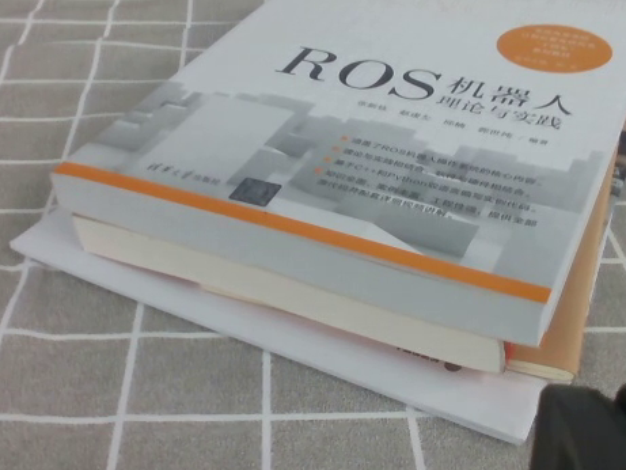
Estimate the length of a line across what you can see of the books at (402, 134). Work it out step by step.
True size ~ 18.5 cm
Edge pixels: (182, 69), (608, 196)
Apparent size = sqrt((608 - 182)**2 + (196 - 69)**2) = 445 px
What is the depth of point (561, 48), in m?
0.36
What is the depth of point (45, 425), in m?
0.27
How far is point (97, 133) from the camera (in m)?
0.41
